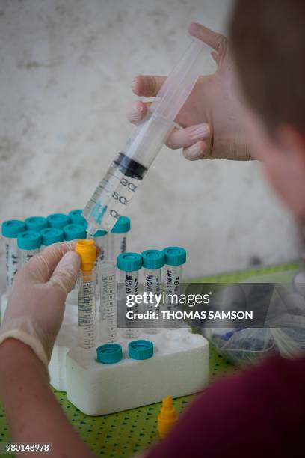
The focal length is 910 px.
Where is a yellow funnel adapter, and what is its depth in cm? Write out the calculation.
Pixel: (166, 417)
Opposite edges: (162, 438), (170, 396)
Apparent span = √((170 − 162)² + (438 − 396)²) = 43 px
Actual span ≈ 3.8 cm
Distance = focal length × actual span / apparent span = 910 × 3.8 / 43 = 80.4 cm
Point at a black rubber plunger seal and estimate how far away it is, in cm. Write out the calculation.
Pixel: (130, 167)
Opposite edges: (116, 158), (143, 175)
Apparent span = √((143 − 116)² + (175 − 158)²) = 32 px
Actual span ≈ 3.0 cm
Distance = focal length × actual span / apparent span = 910 × 3.0 / 32 = 85.3 cm
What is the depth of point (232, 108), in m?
0.95
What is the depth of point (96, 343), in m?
0.88
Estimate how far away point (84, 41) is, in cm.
107.9
